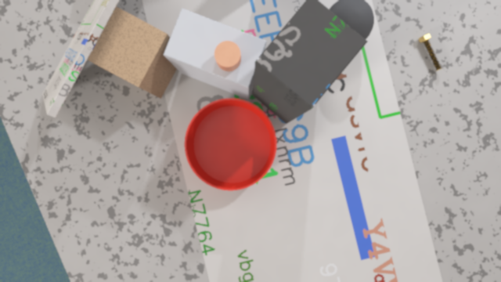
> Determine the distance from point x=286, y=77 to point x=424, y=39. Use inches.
about 7.5 inches
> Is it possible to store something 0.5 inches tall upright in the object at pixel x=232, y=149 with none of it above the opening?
yes
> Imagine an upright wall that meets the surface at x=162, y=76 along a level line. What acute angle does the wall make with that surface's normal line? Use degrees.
about 90 deg
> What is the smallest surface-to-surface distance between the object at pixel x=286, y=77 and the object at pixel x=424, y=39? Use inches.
about 4.1 inches
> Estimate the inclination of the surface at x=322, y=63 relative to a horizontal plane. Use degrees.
about 0 deg
